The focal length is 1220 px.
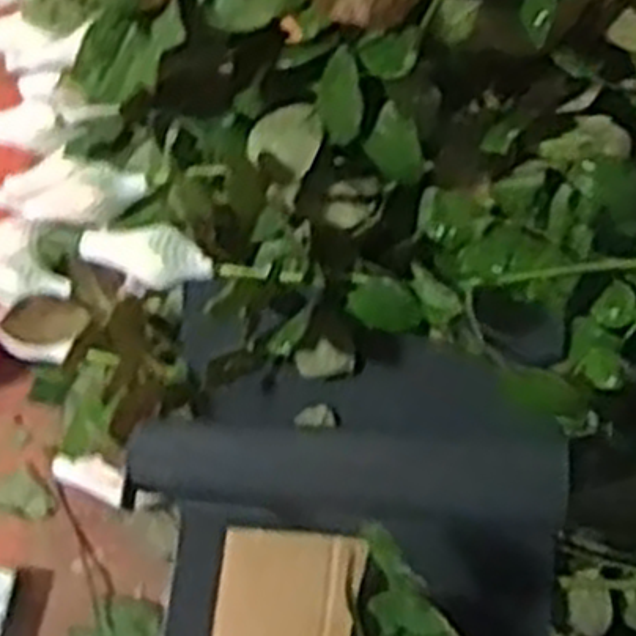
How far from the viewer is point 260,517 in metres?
0.706

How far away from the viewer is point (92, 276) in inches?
28.34

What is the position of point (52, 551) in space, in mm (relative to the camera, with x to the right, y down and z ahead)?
(-160, 141, 770)

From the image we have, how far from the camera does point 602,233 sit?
2.075 feet

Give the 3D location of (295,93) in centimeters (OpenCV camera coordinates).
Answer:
(-1.2, -12.0, 65.0)

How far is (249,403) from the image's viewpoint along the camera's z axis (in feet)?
2.319

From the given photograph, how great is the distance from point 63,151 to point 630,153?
0.356m

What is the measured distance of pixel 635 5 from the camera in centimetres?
58.9

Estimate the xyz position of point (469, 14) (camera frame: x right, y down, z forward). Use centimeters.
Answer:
(7.6, -15.2, 60.1)

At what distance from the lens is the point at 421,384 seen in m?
0.668

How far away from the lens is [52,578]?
2.507 ft

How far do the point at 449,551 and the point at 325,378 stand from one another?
118mm

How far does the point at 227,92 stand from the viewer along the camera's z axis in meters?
0.695

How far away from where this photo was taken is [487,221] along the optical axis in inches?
26.07

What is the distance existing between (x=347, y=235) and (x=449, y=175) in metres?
0.069
